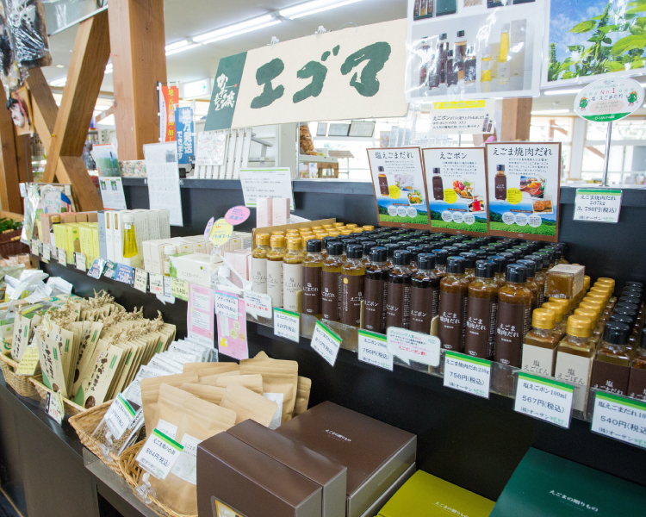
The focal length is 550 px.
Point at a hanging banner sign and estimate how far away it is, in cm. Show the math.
Location: (313, 78)
Edge pixels: (212, 99), (403, 60)
Apparent size = √((403 - 212)² + (99 - 60)²) = 195 px
Actual size ≈ 50.5 cm
Depth = focal length × actual size / apparent size = 550 × 50.5 / 195 = 142.4 cm
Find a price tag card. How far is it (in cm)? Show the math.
Location: (544, 399)
Edge pixels: (516, 385), (571, 413)
Apparent size = √((571 - 516)² + (413 - 385)²) = 62 px
Actual size ≈ 8.9 cm
Depth = focal length × actual size / apparent size = 550 × 8.9 / 62 = 79.0 cm
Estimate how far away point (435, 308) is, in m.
0.927
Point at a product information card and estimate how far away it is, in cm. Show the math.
Location: (524, 189)
Edge pixels: (521, 142), (526, 238)
Apparent size = √((526 - 521)² + (238 - 142)²) = 96 px
Actual size ≈ 18.3 cm
Depth = focal length × actual size / apparent size = 550 × 18.3 / 96 = 104.8 cm
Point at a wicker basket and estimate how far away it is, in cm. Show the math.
Location: (90, 427)
Edge pixels: (84, 411), (119, 475)
Apparent size = √((119 - 84)² + (475 - 411)²) = 73 px
Actual size ≈ 17.3 cm
Depth = focal length × actual size / apparent size = 550 × 17.3 / 73 = 130.3 cm
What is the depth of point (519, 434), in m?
1.069
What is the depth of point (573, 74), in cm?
104.7
